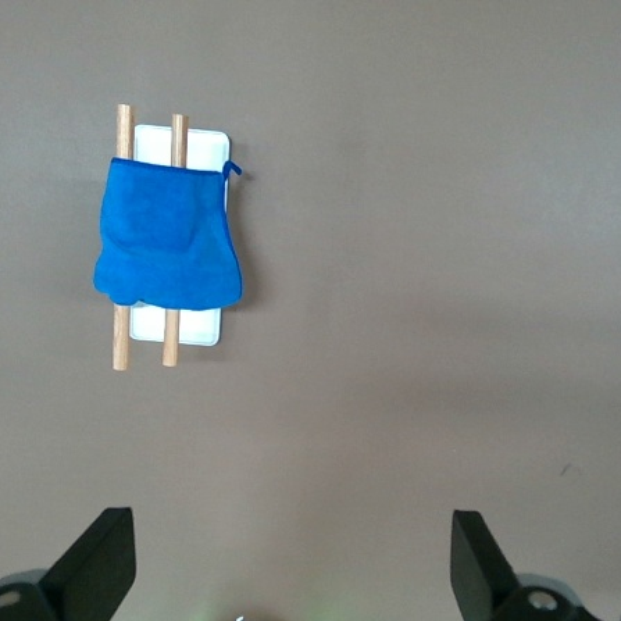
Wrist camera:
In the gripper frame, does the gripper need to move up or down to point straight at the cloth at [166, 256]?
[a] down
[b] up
[b] up
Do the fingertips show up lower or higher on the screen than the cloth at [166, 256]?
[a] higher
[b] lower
[b] lower
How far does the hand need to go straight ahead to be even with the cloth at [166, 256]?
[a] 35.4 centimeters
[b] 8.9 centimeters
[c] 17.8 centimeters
[a] 35.4 centimeters
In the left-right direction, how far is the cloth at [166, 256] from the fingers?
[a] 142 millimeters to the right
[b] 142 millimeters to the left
[b] 142 millimeters to the left
